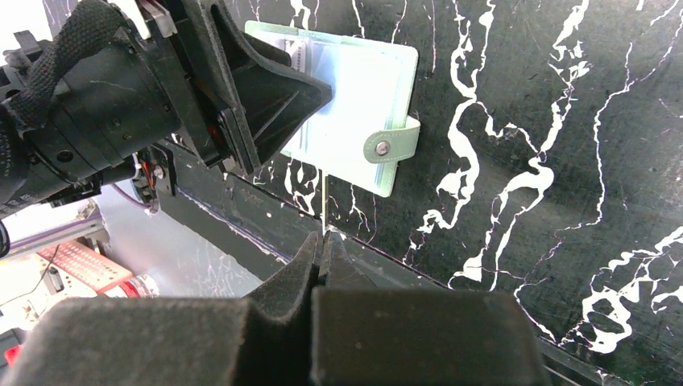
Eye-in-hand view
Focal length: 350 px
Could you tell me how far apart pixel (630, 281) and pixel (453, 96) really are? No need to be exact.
5 inches
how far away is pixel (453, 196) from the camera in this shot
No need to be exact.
9 inches
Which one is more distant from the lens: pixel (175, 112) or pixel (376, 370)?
pixel (175, 112)
